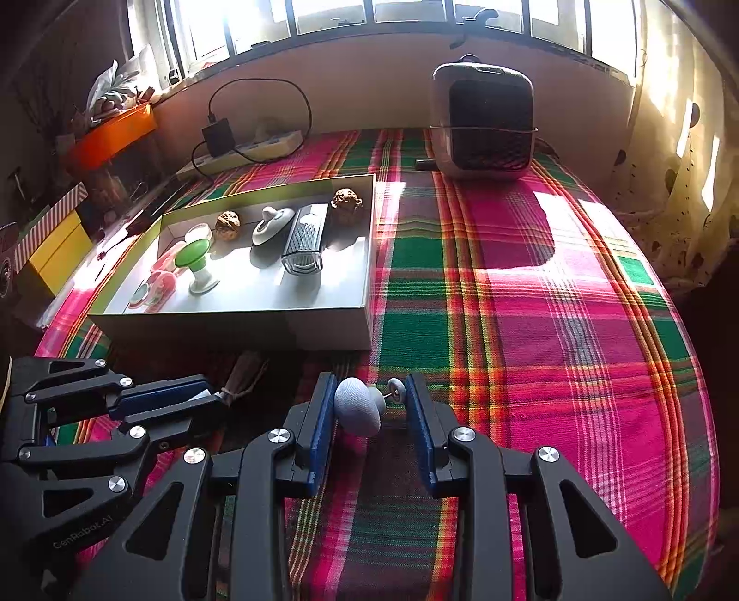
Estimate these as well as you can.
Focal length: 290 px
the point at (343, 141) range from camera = 42.1 cm
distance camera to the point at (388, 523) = 9.5 cm
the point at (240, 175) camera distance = 36.8 cm
